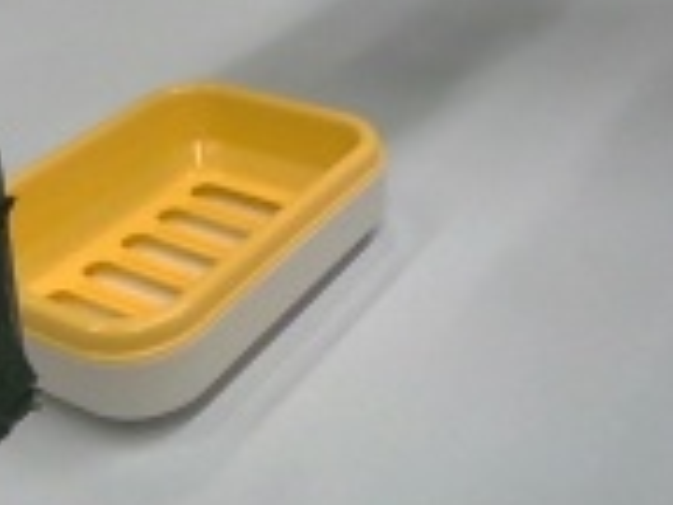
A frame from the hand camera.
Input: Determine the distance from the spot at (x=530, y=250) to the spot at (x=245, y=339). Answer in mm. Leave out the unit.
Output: 104
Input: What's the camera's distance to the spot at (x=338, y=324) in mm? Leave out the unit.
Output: 309
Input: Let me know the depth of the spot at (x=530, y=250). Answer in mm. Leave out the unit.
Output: 334
